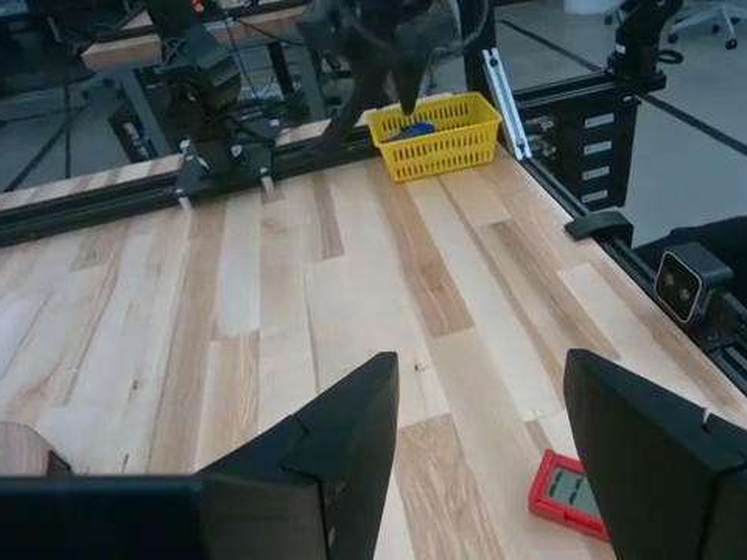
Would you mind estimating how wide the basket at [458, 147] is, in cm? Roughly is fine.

15 centimeters.

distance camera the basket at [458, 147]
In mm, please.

614 millimeters.

